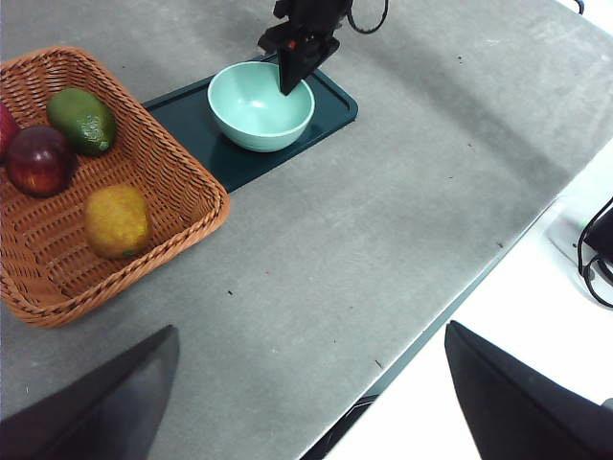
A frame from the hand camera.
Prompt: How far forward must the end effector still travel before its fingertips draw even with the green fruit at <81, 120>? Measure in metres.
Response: 0.339 m

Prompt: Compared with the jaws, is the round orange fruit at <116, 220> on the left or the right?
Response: left

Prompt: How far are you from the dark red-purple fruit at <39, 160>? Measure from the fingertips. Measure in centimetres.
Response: 38.4 cm

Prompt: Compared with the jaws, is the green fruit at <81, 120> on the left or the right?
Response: left

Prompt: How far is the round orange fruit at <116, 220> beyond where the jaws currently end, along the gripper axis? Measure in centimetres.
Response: 25.9 cm

